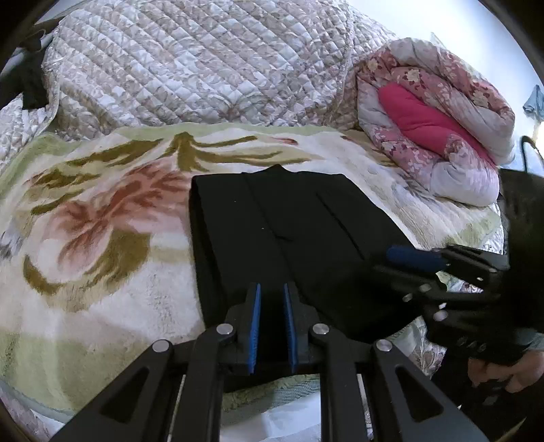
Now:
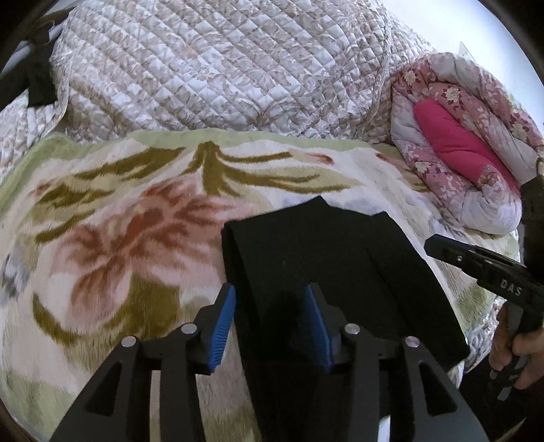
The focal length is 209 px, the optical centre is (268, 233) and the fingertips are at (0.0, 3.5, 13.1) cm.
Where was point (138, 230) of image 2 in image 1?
[120, 198]
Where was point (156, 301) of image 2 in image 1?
[130, 245]
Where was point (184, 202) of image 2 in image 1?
[160, 175]
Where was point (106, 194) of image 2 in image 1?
[94, 177]
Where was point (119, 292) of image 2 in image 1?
[100, 246]
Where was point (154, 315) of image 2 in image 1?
[127, 256]
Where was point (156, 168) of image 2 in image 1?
[137, 156]
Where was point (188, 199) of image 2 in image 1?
[164, 173]
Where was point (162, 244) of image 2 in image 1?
[139, 204]
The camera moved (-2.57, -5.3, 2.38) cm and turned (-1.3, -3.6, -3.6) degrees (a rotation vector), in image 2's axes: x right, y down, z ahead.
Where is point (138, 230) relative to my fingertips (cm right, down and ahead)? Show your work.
Same point in image 1: (120, 198)
Lens distortion: too large to triangulate
Depth ≈ 18.3 cm
Right of the camera ≈ -13.2 cm
Down from the camera ≈ -0.3 cm
Offset = (right, down, depth) - fingertips = (-13.2, -0.3, 18.3) - (0.0, 3.5, 13.1) = (-13.2, -3.8, 5.2) cm
Is that point where the fingertips would close? no
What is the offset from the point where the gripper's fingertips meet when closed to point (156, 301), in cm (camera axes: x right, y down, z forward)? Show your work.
Same point in image 1: (130, 245)
Lens distortion: too large to triangulate
Depth ≈ 14.0 cm
Right of the camera ≈ -8.7 cm
Down from the camera ≈ 5.3 cm
Offset = (right, down, depth) - fingertips = (-8.7, 5.3, 14.0) - (0.0, 3.5, 13.1) = (-8.7, 1.8, 0.9) cm
Is that point where the fingertips would close? no
